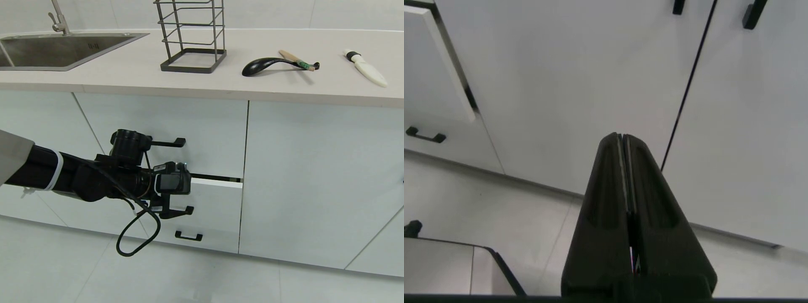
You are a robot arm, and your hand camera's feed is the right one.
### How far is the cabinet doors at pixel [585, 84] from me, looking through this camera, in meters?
Approx. 0.454 meters

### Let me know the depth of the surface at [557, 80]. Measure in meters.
Approx. 0.459 meters

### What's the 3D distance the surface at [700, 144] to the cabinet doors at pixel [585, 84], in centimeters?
Approx. 23.2 centimeters

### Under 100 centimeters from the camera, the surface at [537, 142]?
Yes

